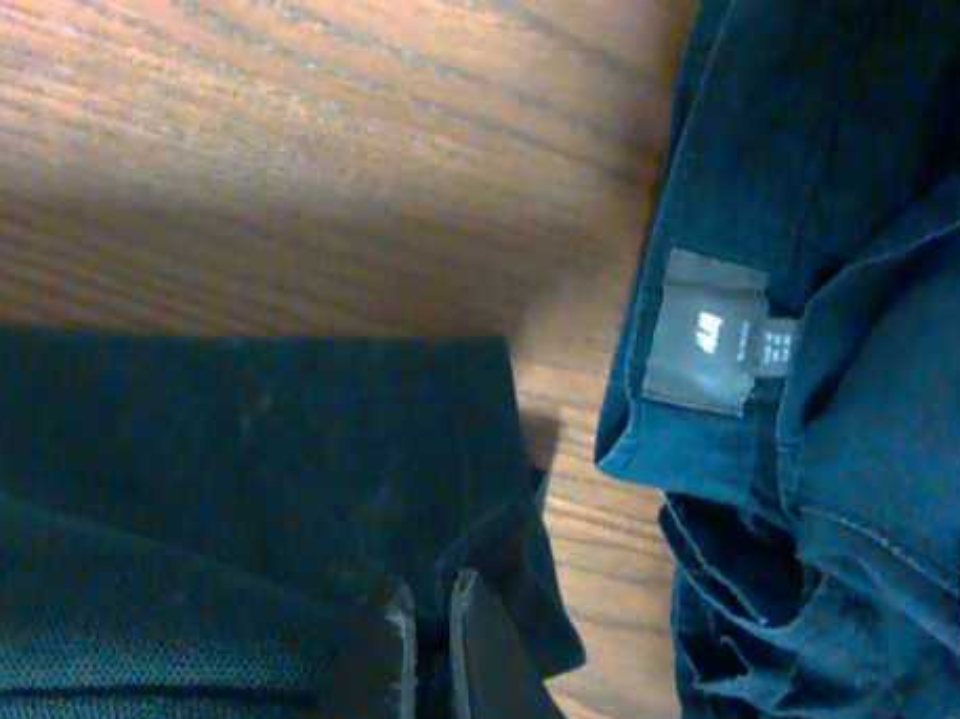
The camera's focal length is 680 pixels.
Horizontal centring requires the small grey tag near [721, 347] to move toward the left.
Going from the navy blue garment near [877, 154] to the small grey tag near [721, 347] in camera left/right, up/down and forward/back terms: 1.4 inches left, 1.9 inches down and 0.4 inches forward.
